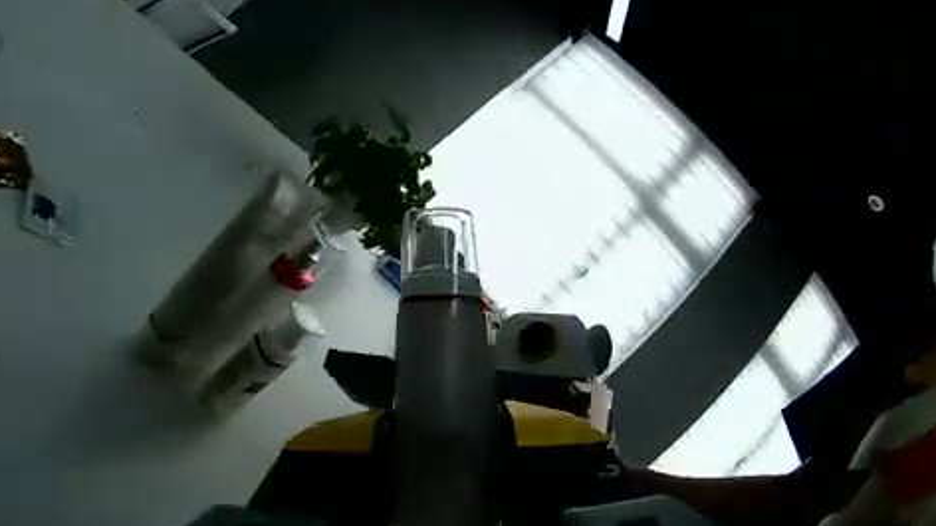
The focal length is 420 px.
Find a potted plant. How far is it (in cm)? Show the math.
Position in the image: (367, 173)
Opposite edges: (366, 127), (375, 246)
Size in the image = sqrt((375 - 366)^2 + (246 - 127)^2) = 119 px
True size ≈ 31.2 cm
Depth = focal length * true size / size in the image = 420 * 31.2 / 119 = 110.1 cm
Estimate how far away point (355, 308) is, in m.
0.803
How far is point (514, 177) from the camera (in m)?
2.599
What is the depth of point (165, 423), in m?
0.220
